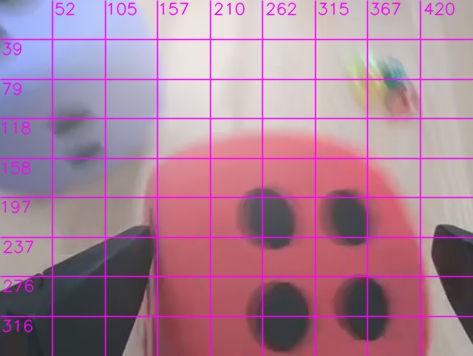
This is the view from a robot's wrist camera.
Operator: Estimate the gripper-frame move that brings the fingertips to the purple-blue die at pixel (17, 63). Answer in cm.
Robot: left: 8.5 cm, then up: 4.8 cm, then forward: 2.8 cm
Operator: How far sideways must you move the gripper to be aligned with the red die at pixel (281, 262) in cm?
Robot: left: 0.3 cm
